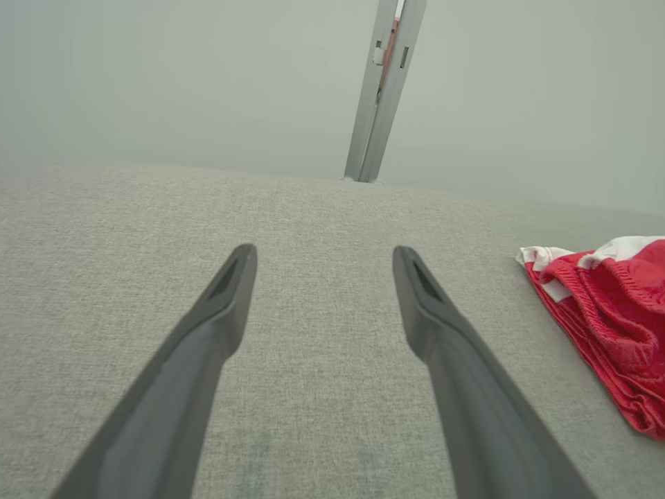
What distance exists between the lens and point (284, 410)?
0.169 metres

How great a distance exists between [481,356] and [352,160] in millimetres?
670

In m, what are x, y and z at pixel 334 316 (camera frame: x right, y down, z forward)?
(0.001, 0.043, 0.221)

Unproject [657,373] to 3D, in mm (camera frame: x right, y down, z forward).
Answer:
(186, 71, 197)

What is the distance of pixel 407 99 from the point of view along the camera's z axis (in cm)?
64.5

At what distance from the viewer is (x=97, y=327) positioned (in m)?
0.183

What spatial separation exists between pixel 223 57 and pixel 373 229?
1.492 ft

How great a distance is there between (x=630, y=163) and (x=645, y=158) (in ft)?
0.112

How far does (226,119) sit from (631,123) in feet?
2.789

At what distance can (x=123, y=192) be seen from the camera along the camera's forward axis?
300mm

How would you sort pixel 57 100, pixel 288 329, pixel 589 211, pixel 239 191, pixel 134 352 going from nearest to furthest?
pixel 134 352
pixel 288 329
pixel 239 191
pixel 589 211
pixel 57 100

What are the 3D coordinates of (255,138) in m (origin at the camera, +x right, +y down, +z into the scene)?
(-0.150, -0.219, 0.649)

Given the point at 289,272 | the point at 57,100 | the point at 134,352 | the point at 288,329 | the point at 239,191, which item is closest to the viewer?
the point at 134,352

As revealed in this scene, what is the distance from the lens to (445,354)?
0.074 metres

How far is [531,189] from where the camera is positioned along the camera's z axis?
2.630 feet

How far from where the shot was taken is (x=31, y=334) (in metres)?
0.173

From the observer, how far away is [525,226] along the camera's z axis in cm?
38.4

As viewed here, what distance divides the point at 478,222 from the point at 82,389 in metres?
0.361

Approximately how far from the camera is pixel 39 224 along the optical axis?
9.62 inches

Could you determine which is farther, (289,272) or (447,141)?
(447,141)

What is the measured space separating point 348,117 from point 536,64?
0.365 m

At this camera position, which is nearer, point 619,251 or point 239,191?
point 619,251

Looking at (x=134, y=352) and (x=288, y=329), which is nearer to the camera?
(x=134, y=352)
